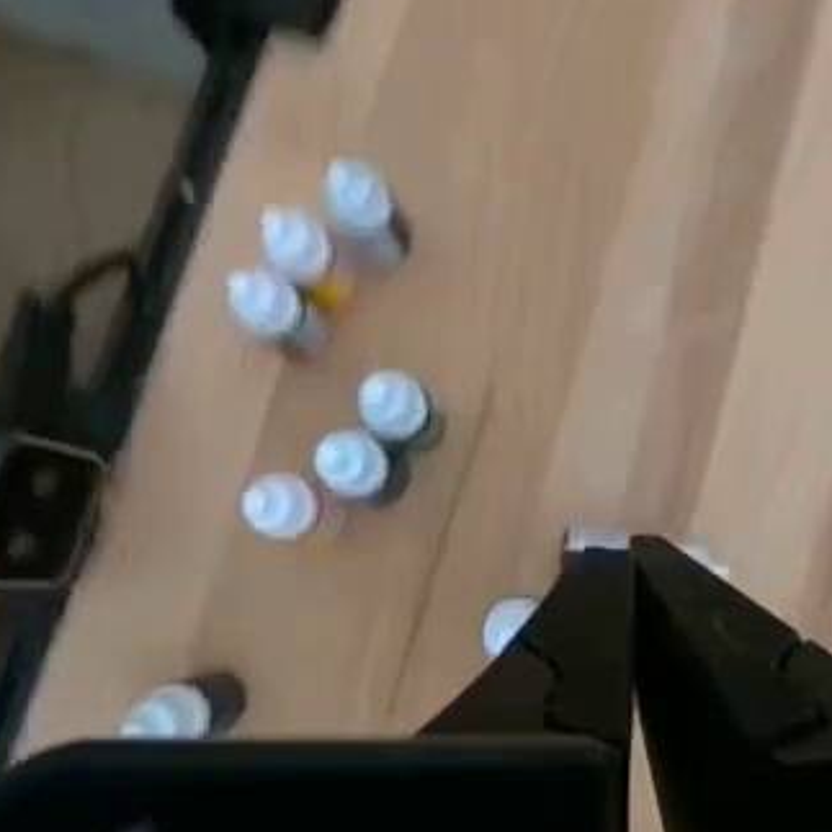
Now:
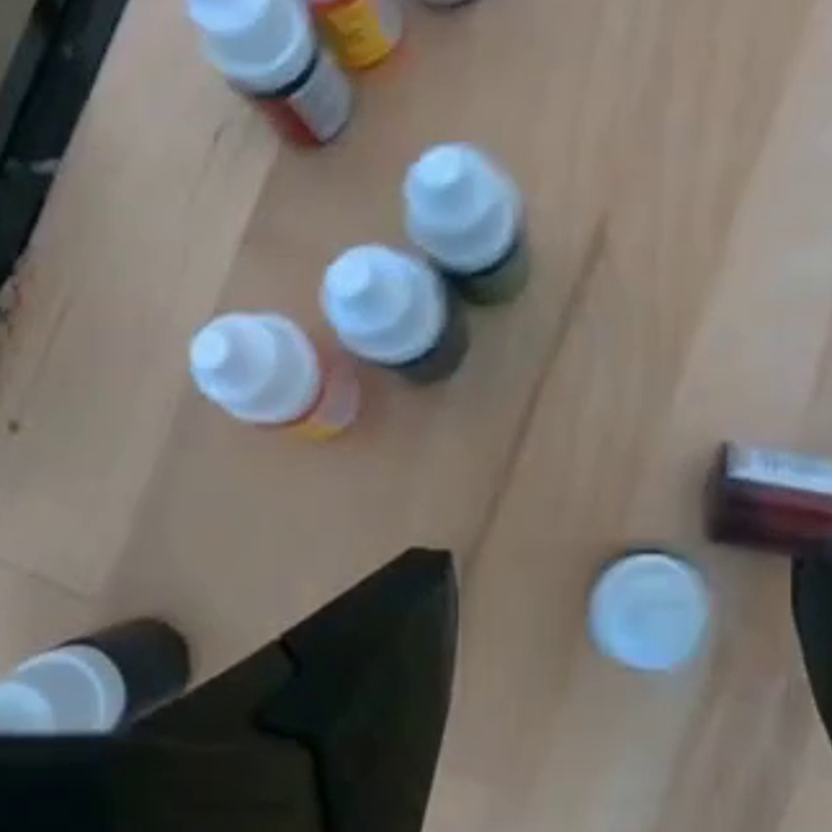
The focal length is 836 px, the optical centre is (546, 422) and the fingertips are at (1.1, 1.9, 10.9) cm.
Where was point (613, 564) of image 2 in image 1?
[495, 607]
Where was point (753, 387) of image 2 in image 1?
[588, 489]
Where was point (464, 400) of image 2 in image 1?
[409, 514]
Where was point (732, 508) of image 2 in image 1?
[568, 569]
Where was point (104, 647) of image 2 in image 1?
[196, 685]
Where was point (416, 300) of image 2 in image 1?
[370, 461]
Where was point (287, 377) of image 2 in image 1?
[298, 511]
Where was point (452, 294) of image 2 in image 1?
[390, 457]
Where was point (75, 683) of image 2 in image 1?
[184, 703]
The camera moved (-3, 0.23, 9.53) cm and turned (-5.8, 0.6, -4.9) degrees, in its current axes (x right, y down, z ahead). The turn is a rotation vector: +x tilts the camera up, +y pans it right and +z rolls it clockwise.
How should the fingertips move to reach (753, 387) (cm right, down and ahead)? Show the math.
In image 1: (588, 489)
Lens distortion: small
Corrected for the turn = (588, 489) rotated by (5.8, -0.6, 4.9) degrees = (577, 407)
Disparity in x = 577 − 753 = -176 px
Pixels from centre = 577 − 546 = 31 px
Depth = (focal length × move right − pixels from centre × move ahead) / disparity = (836 × (-3) − 31 × 9.53) / (-176) = (-2508 − 295.43) / (-176) = -2803.43 / (-176) = 15.9 cm
Right of the camera = (x − centre x) × depth / focal length = (753 − 546) × 15.9 / 836 = 3.9 cm
Down from the camera = (y − centre y) × depth / focal length = (387 − 422) × 15.9 / 836 = -0.7 cm
From the fingertips = (right, down, depth) − fingertips = (3.9, -0.7, 15.9) − (1.1, 1.9, 10.9) = (2.8, -2.6, 5.0) cm
Would the fingertips close on that exact spot? no
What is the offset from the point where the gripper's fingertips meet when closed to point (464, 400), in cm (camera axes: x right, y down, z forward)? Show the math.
In image 1: (409, 514)
Lens distortion: small
Corrected for the turn = (409, 514) rotated by (5.8, -0.6, 4.9) degrees = (397, 417)
Disparity in x = 397 − 464 = -67 px
Pixels from centre = 397 − 546 = -149 px
Depth = (focal length × move right − pixels from centre × move ahead) / disparity = (836 × (-3) − (-149) × 9.53) / (-67) = (-2508 − (-1419.97)) / (-67) = -1088.03 / (-67) = 16.2 cm
Right of the camera = (x − centre x) × depth / focal length = (464 − 546) × 16.2 / 836 = -1.6 cm
Down from the camera = (y − centre y) × depth / focal length = (400 − 422) × 16.2 / 836 = -0.4 cm
From the fingertips = (right, down, depth) − fingertips = (-1.6, -0.4, 16.2) − (1.1, 1.9, 10.9) = (-2.7, -2.3, 5.3) cm
Would the fingertips close on that exact spot? no
